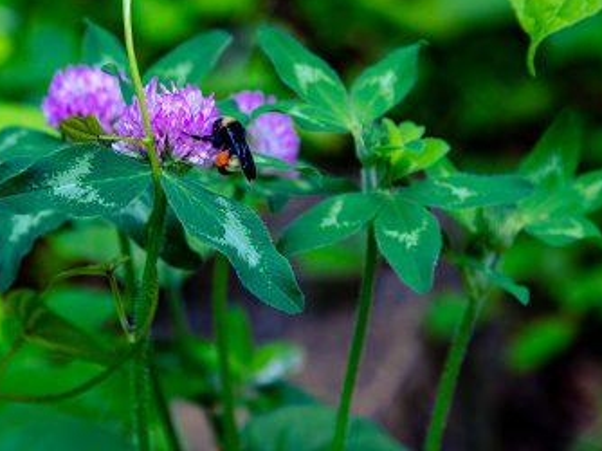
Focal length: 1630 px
What's the 3D distance the purple clover flower at pixel column 172, row 123 to the small green leaflet at pixel column 237, row 240? Answer: roughly 3.3 centimetres
Depth of the purple clover flower at pixel column 172, row 123 from the viewer? Answer: It's 38.7 centimetres away.
i need the depth for pixel column 501, row 219 Answer: 43.0 centimetres from the camera.
